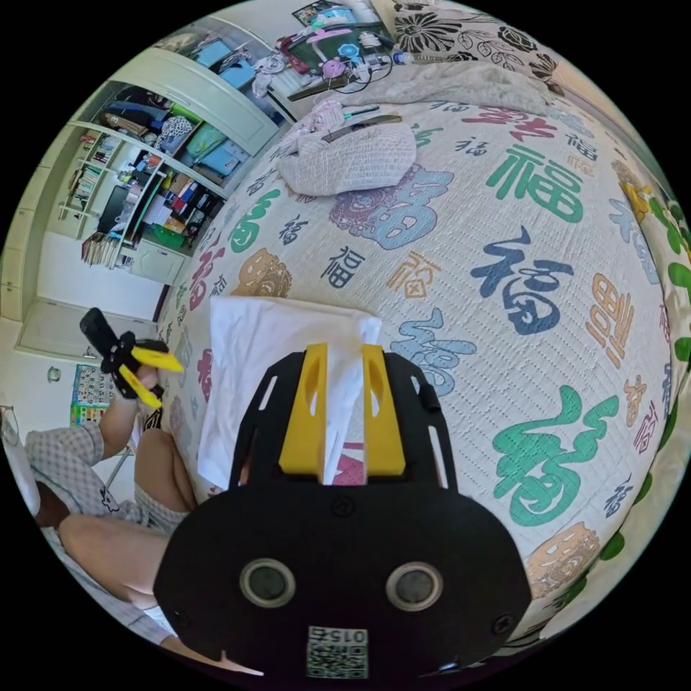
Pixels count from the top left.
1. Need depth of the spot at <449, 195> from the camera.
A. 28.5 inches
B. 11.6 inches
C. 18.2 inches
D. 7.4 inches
D.
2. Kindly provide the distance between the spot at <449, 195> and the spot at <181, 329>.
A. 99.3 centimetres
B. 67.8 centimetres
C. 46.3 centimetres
B.
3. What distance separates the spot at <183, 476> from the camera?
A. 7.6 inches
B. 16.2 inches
B.
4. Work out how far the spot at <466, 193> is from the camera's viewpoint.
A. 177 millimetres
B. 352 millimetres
A.
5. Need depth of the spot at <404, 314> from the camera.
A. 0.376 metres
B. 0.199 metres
B.
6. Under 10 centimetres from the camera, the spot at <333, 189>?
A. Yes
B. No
B.
